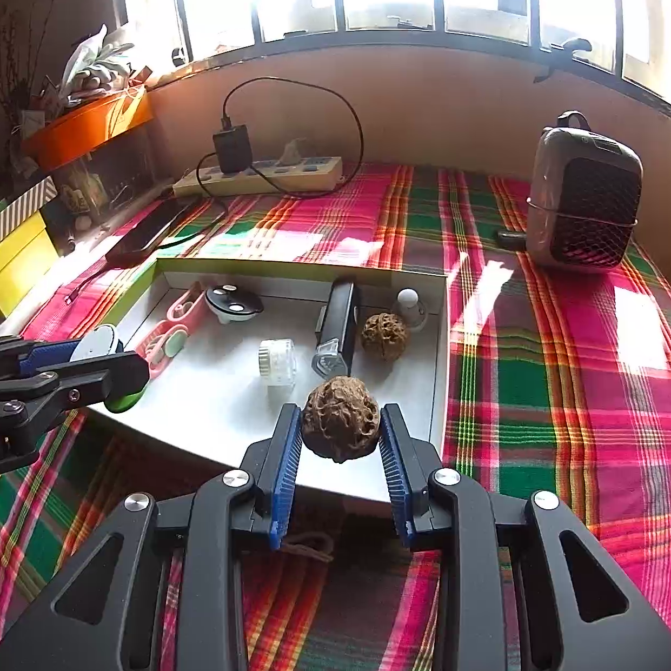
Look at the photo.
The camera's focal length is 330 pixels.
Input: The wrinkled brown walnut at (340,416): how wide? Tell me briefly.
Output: Something like 1.0 in.
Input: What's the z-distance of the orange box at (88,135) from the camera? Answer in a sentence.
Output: That's 13.3 in.
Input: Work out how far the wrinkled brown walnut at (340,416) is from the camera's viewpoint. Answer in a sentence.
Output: It's about 4.0 in away.
